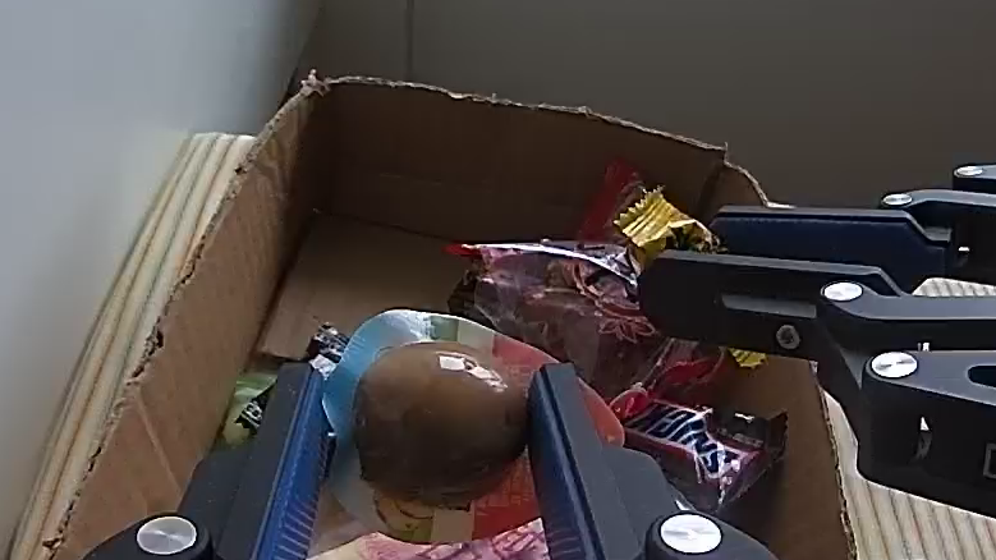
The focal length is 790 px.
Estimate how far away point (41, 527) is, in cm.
20.3
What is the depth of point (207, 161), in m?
0.353
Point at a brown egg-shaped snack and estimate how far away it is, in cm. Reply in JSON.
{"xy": [437, 421], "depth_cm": 11.1}
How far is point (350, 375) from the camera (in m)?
0.120
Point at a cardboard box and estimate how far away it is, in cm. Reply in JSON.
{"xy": [352, 196], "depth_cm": 30.9}
